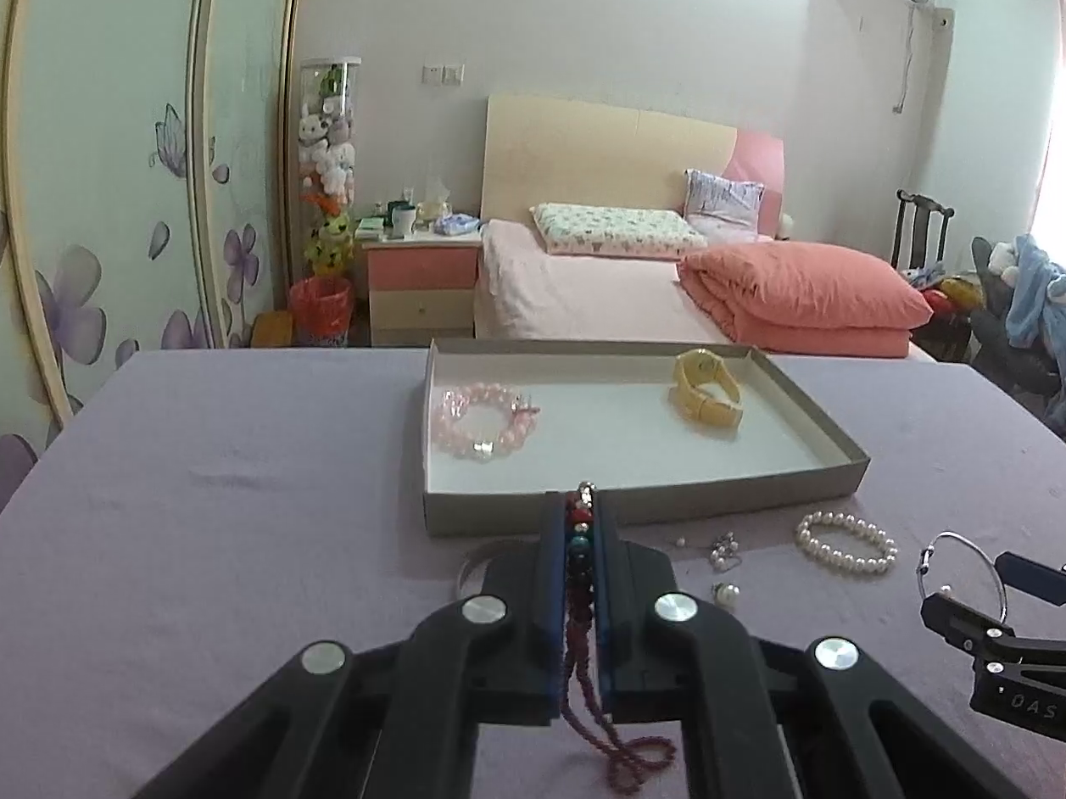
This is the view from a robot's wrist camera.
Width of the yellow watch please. 0.061m
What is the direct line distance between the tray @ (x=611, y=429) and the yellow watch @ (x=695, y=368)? 0.115m
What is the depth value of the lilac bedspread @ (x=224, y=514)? 0.276m
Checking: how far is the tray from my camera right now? 0.421m
